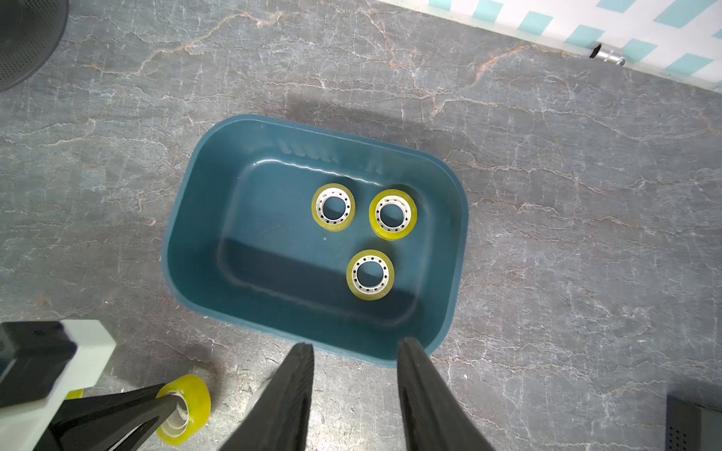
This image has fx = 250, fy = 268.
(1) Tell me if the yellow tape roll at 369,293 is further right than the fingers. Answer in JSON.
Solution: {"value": true}
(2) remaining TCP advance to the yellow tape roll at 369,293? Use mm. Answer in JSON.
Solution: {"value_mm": 128}
